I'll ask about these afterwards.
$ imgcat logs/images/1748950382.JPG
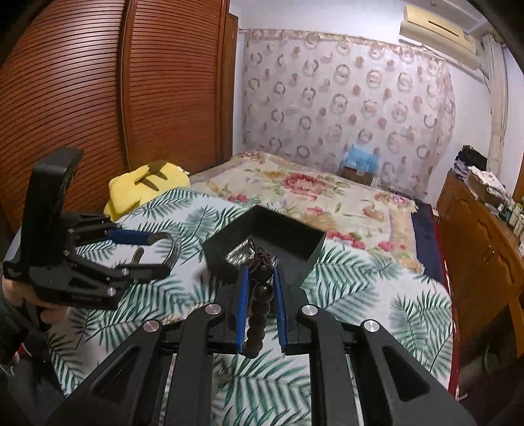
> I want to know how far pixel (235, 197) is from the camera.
40.2 in
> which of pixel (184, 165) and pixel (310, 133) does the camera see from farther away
pixel (310, 133)
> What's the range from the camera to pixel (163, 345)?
2.5 in
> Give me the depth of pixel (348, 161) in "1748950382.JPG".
72.2 in
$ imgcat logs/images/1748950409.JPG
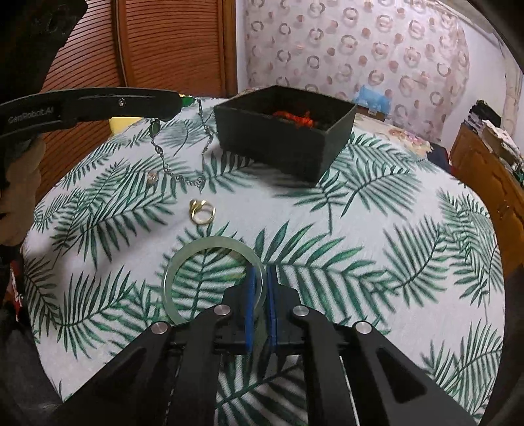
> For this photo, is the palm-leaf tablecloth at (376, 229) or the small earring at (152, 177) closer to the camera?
the palm-leaf tablecloth
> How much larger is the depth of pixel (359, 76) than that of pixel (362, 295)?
50.2 in
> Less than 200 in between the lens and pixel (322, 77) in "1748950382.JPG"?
yes
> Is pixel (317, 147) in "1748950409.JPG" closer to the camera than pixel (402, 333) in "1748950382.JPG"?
yes
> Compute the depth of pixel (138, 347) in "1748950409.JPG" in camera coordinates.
2.1 in
